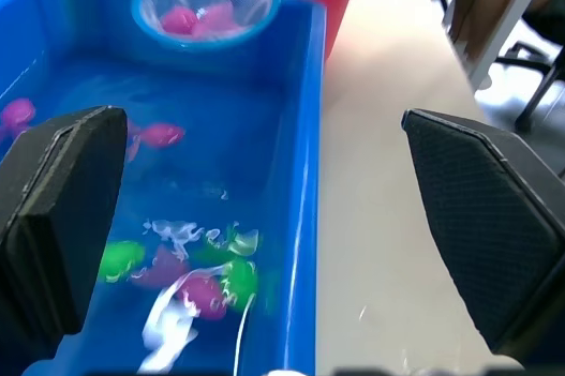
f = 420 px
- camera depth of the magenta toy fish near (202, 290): 0.168 m
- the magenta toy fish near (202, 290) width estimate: 0.013 m
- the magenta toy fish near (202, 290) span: 0.020 m
